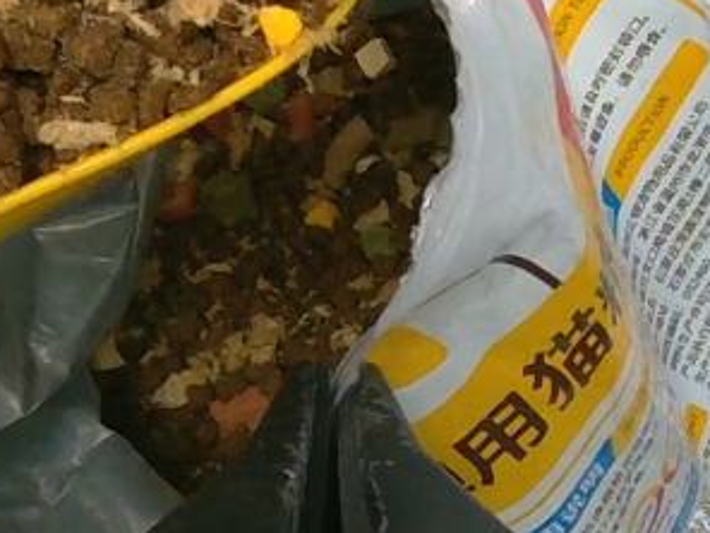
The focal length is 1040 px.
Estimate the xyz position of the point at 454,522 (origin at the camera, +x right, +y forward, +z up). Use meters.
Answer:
(0.009, 0.089, -0.022)

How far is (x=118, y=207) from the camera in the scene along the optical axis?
26.3cm

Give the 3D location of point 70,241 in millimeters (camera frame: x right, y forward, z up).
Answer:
(-69, 252, 6)

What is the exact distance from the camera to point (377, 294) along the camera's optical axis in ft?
1.021

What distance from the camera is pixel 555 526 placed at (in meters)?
0.165

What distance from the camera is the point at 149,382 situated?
28.6 cm

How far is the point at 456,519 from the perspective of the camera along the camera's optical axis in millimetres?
89

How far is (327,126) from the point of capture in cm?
33.7

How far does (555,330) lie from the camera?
0.159 m

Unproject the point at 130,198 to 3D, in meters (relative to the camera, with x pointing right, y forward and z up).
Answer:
(-0.058, 0.266, 0.018)

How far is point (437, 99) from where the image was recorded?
339 millimetres

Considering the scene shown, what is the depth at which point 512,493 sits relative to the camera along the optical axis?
0.520ft
